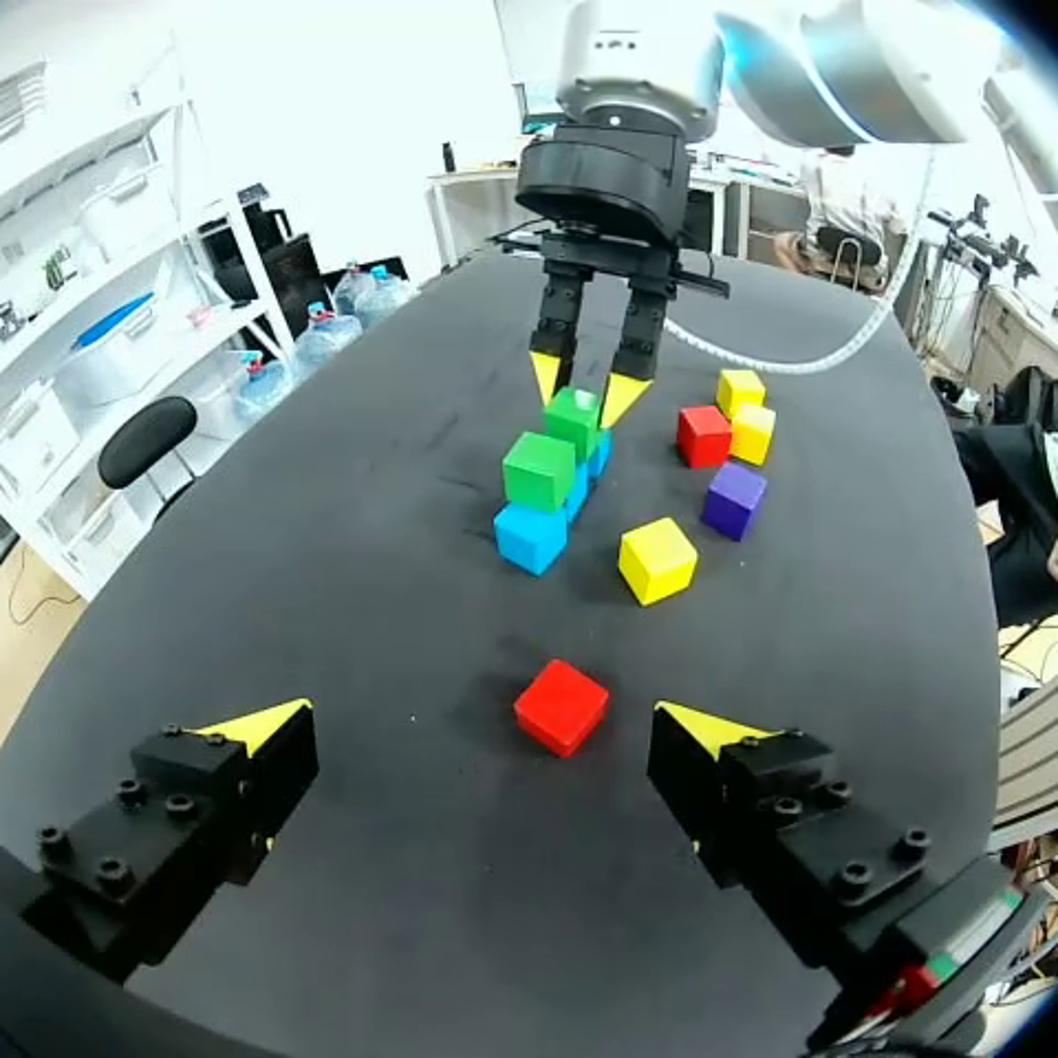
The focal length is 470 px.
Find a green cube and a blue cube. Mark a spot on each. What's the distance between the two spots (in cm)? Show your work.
Green cube: pixel (538, 463), depth ~ 23.7 cm
Blue cube: pixel (530, 534), depth ~ 24.5 cm
Gap across the image ~ 3.7 cm
Depth gap = 24.5 - 23.7 = 0.8 cm
Straight-line distance = sqrt(gap across the image**2 + depth gap**2) = sqrt(3.7**2 + 0.8**2) = 3.8 cm
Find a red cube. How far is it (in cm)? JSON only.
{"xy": [563, 704], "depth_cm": 18.5}
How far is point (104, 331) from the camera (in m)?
0.968
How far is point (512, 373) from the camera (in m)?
0.407
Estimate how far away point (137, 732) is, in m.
0.229
